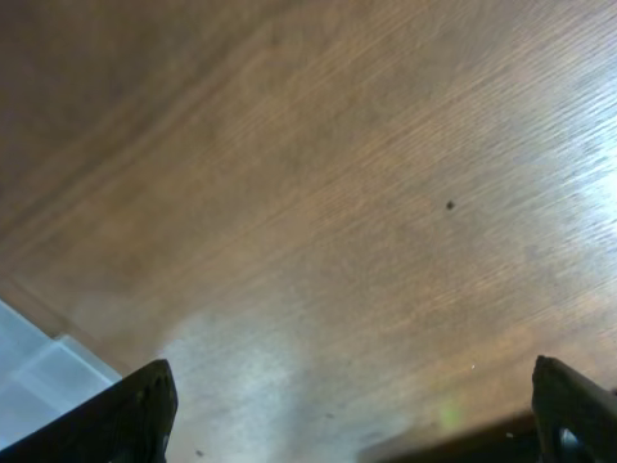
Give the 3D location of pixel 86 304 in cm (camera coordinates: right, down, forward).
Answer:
(-15.7, 5.2, 31.2)

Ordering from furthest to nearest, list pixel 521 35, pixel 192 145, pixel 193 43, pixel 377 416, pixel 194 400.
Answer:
pixel 194 400 → pixel 377 416 → pixel 192 145 → pixel 193 43 → pixel 521 35

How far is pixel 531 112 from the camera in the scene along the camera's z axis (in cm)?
20.1

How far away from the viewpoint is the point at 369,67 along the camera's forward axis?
0.205 meters

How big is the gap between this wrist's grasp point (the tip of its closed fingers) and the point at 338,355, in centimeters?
20.8

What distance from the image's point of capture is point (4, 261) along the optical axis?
0.305 meters

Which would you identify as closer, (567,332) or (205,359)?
(567,332)

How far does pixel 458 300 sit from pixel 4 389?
355 mm

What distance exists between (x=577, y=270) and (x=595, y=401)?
0.201 meters

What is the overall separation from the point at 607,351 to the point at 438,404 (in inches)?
4.73

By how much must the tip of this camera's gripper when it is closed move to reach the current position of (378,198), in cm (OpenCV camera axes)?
(3.2, -5.3, 14.2)

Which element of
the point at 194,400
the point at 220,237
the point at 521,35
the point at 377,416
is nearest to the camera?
the point at 521,35

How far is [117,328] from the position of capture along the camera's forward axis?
0.318 metres

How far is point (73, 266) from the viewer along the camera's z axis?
0.297m

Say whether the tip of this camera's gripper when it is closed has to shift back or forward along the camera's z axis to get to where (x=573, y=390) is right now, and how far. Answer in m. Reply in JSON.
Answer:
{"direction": "back", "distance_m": 0.022}

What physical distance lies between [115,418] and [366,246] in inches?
7.41

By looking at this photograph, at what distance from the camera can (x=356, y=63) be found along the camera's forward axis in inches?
8.10

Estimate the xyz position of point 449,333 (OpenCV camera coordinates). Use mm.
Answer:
(94, 68, 271)

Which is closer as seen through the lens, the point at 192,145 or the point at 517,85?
the point at 517,85

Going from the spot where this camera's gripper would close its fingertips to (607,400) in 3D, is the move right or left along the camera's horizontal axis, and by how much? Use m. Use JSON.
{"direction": "right", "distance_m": 0.044}

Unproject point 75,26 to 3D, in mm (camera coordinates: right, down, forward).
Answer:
(-119, -105, 222)

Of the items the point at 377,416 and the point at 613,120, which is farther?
the point at 377,416

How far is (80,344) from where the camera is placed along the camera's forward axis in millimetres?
332

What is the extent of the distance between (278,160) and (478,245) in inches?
4.99

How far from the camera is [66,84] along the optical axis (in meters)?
0.237

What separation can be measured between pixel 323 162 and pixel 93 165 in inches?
5.43

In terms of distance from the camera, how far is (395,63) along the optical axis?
203mm
